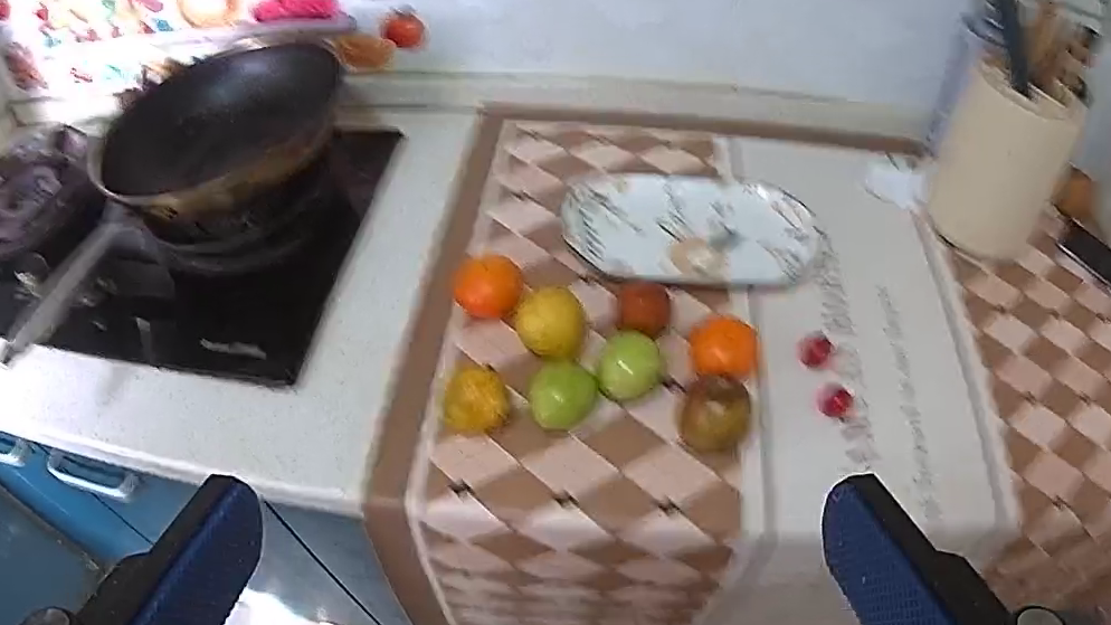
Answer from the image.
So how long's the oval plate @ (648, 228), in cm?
~28.5 cm
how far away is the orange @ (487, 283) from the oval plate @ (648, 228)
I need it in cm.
~20.2 cm
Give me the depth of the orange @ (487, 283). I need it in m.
~0.629 m
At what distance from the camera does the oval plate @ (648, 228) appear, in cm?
~73.1 cm
